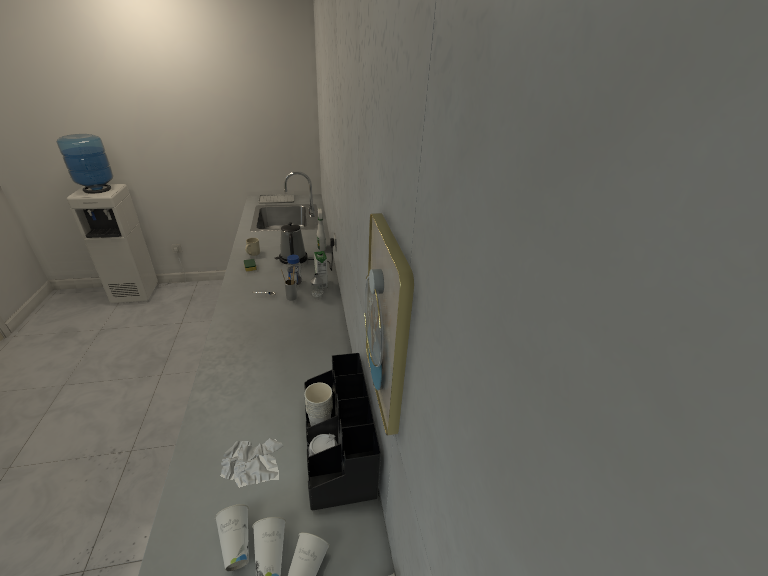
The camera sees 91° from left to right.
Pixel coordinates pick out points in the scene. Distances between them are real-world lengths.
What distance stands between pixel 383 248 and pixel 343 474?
0.757 m

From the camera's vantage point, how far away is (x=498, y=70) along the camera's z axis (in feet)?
1.070

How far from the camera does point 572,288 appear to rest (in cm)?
25.3

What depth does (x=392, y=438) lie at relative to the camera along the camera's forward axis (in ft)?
3.008

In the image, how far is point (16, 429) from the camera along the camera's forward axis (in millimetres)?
2254

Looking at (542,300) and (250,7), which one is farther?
(250,7)

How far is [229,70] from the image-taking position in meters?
2.859

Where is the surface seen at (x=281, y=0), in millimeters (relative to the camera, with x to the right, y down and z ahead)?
(-736, -2064, 2699)

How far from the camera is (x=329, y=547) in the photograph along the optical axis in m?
1.050

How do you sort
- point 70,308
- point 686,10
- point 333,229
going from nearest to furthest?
point 686,10
point 333,229
point 70,308

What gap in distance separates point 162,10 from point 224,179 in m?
1.193

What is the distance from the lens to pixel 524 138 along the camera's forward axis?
0.296 metres

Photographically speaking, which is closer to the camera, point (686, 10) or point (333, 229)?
point (686, 10)

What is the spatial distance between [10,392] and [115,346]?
62.1 centimetres

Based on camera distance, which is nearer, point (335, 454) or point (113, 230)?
point (335, 454)

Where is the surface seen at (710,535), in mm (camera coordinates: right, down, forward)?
(151, 114, 174)

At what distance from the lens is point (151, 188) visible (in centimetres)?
319.2

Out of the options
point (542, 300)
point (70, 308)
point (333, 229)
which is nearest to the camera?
point (542, 300)

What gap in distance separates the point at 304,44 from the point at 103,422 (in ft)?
9.727

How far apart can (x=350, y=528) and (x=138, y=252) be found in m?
3.120

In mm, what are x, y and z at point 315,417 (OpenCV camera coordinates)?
(-227, 429, 1245)

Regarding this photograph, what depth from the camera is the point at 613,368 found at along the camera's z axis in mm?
223

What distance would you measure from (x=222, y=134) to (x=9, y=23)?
1.384 meters
